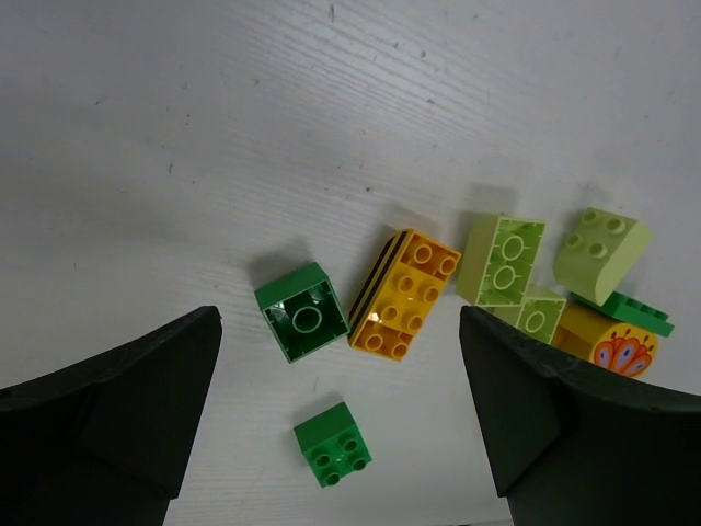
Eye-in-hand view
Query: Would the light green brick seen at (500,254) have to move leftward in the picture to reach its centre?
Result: yes
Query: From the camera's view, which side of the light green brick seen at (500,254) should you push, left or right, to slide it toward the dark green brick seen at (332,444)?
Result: right
